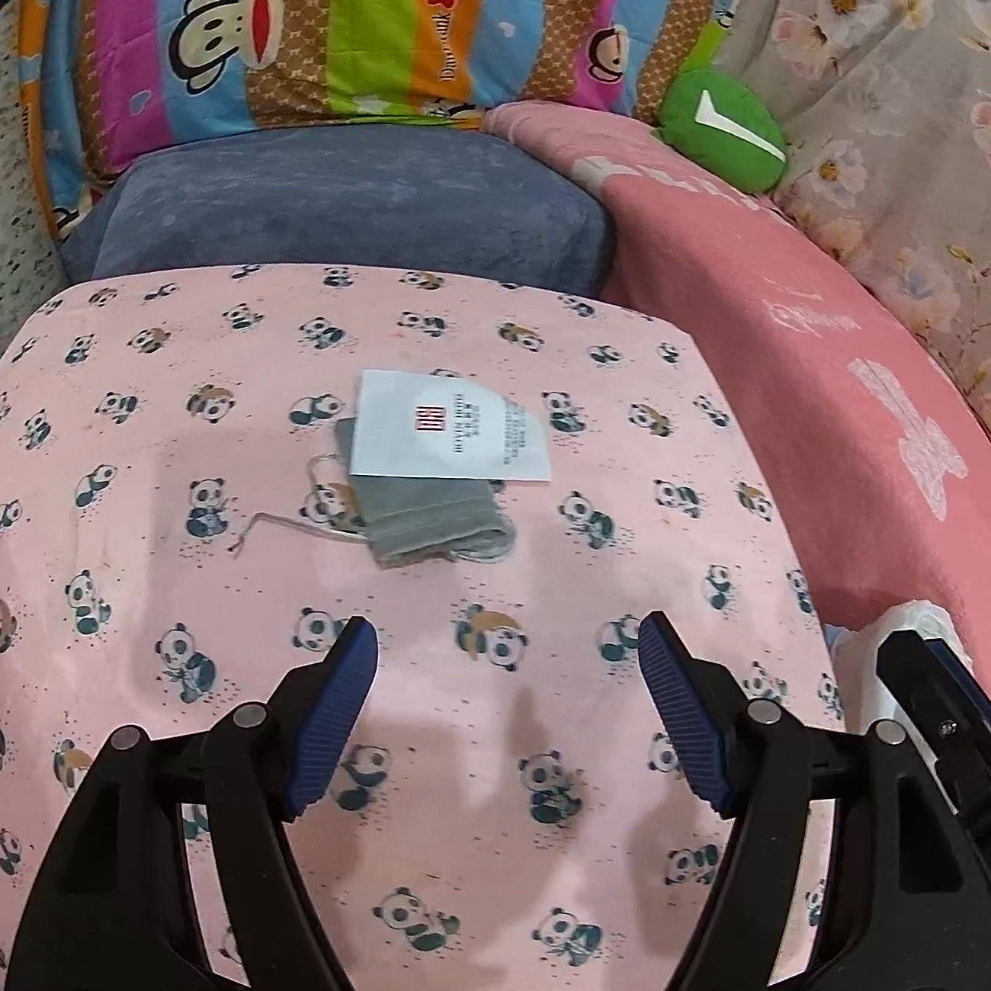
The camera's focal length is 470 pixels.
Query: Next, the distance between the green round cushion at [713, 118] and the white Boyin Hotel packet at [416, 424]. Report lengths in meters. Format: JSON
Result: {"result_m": 1.147}
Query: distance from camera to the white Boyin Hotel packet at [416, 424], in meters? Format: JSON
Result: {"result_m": 0.255}
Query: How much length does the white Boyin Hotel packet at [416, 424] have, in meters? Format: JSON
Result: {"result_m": 0.108}
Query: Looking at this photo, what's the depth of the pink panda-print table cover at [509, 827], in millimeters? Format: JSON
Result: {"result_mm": 170}
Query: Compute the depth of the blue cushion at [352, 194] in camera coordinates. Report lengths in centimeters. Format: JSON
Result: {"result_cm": 45.2}
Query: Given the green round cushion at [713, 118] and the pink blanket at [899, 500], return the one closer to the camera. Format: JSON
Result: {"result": "pink blanket"}
